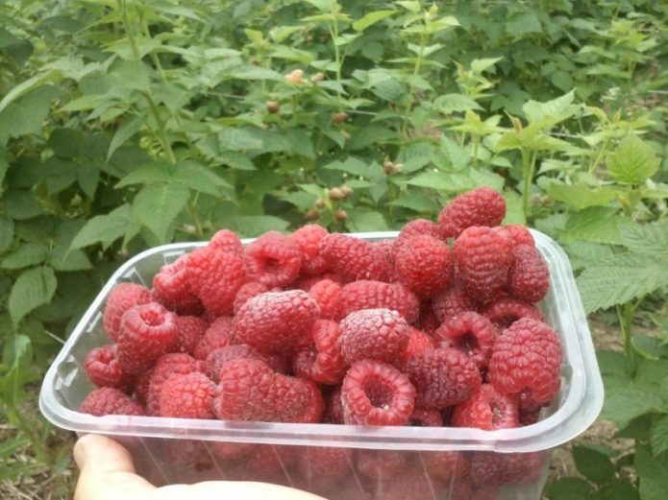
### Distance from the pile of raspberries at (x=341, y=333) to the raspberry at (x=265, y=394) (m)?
0.030 m

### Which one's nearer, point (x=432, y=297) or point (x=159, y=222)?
point (x=432, y=297)

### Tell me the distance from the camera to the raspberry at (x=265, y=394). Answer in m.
0.327 m

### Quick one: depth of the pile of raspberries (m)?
0.337 m

